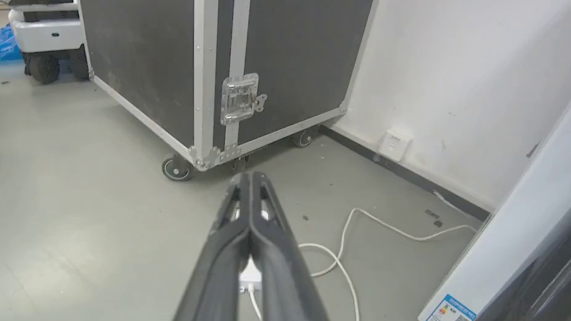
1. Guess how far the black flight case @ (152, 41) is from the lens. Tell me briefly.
The black flight case @ (152, 41) appears at a camera distance of 77.0 cm.
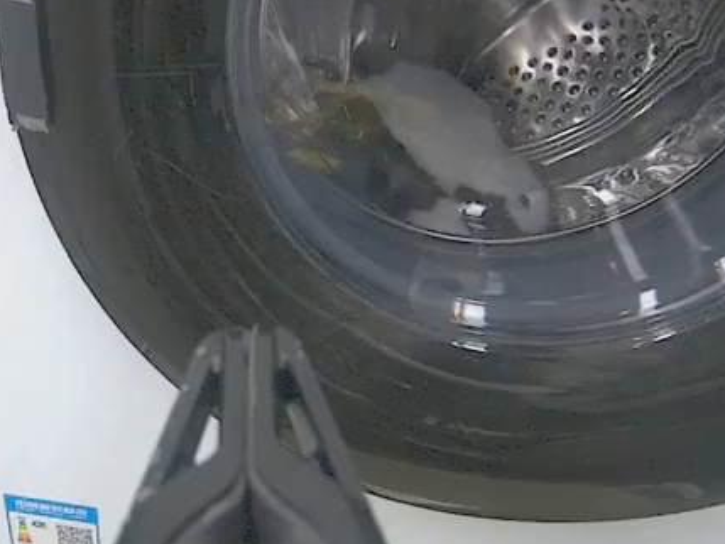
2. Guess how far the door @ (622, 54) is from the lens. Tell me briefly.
The door @ (622, 54) appears at a camera distance of 41.9 cm.
